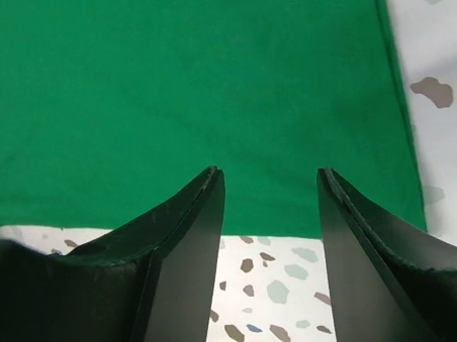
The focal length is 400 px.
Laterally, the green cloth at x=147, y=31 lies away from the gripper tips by 0.069 metres left.
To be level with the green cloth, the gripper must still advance 0.101 metres.
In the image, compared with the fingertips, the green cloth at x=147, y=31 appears higher.
